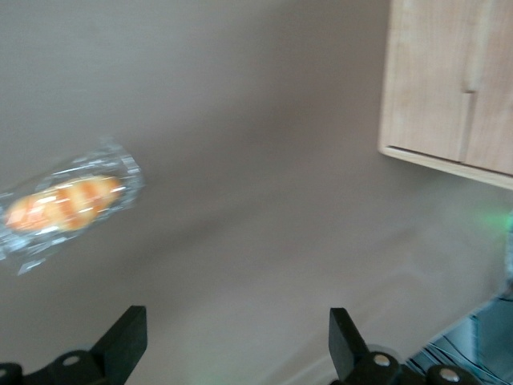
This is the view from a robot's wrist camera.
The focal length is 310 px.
<question>Give the lateral move that would center the gripper on the oak-grain box at pixel <449, 80>.</question>
<answer>right: 28.2 cm</answer>
<question>Work out how far the gripper fingertips are from the wrapped bread roll at pixel <63, 204>.</question>
<answer>around 34.0 cm</answer>
<question>Please estimate how far the oak-grain box at pixel <449, 80> lies ahead of the gripper tips along its pointing axis.</question>
<answer>around 30.1 cm</answer>
<question>Along the hand's up/down axis, how far is the oak-grain box at pixel <449, 80> from the gripper's pointing line?</question>
<answer>up: 16.8 cm</answer>
